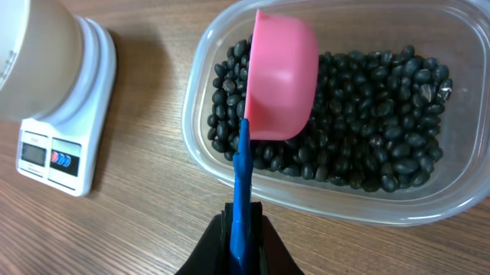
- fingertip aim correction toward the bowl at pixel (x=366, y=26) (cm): right 9.7; up 7.0
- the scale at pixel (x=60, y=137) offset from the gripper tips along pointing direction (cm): 20.4
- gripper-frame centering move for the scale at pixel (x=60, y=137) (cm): left 22.7; down 5.5
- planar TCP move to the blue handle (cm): right 0.0; up 2.6
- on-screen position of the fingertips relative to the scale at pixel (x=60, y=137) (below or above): below
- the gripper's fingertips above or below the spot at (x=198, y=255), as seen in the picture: above
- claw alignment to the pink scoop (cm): right 2.0; up 5.1
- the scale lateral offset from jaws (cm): left 22.7
